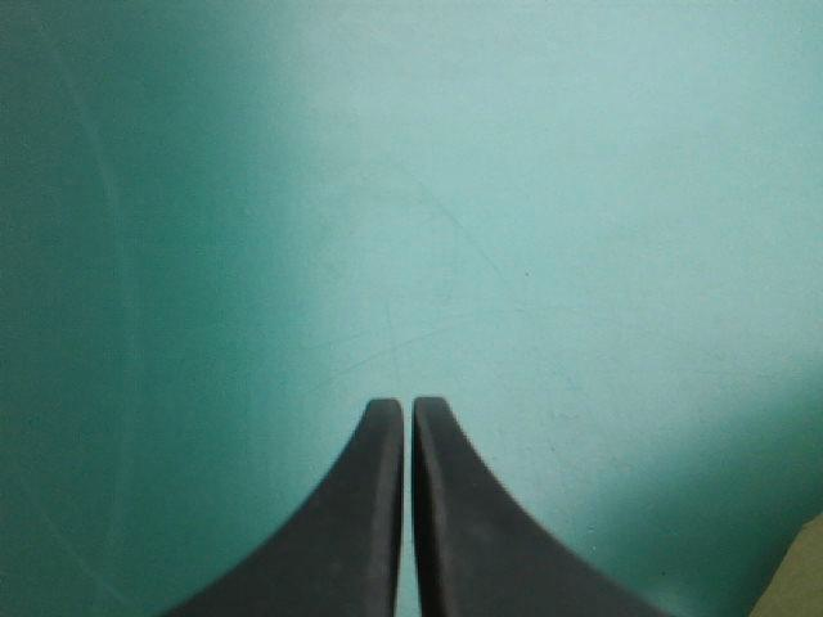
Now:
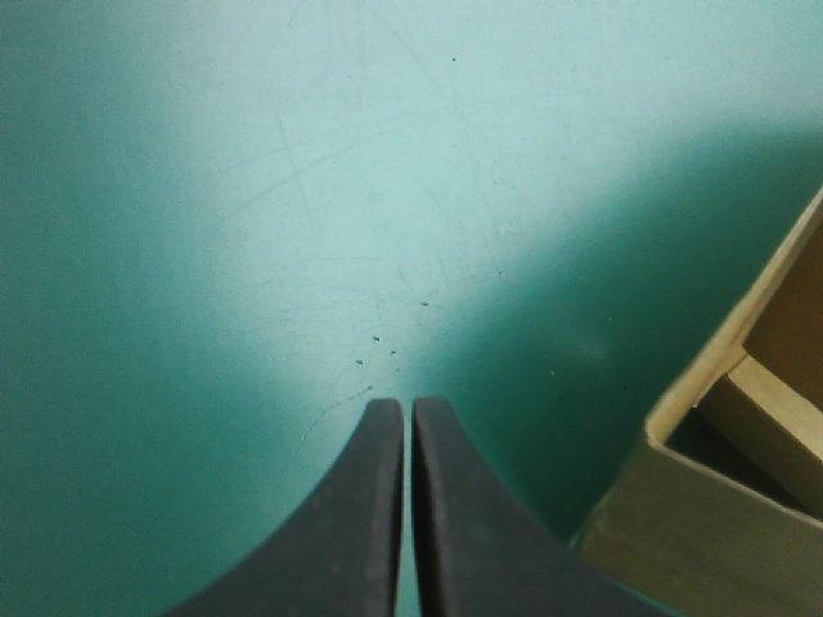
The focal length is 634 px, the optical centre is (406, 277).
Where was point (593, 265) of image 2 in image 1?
[639, 455]
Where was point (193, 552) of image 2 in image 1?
out of view
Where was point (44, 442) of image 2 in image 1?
[170, 536]
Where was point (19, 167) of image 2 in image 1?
[199, 323]
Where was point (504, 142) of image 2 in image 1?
[564, 340]
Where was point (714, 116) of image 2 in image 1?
[755, 338]
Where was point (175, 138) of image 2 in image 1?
[309, 313]
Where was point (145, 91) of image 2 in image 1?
[295, 278]
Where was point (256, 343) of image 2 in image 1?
hidden
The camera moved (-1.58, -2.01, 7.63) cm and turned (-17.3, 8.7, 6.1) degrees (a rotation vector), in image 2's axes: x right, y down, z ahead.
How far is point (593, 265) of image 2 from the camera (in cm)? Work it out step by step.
Same point in image 1: (639, 455)
Lens distortion: small
Without the rotation = (639, 455) rotated by (17.3, -8.7, -6.1) degrees = (535, 237)
Parallax in x = 535 - 593 = -58 px
Pixels from centre = 535 - 406 = 129 px
Depth = (focal length × move right - pixels from centre × move ahead) / parallax = (634 × (-1.58) - 129 × 7.63) / (-58) = (-1001.72 - 984.27) / (-58) = -1985.99 / (-58) = 34.2 cm
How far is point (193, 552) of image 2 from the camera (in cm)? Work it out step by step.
Same point in image 1: out of view, so can't triangulate
Estimated depth ≈ 27.3 cm
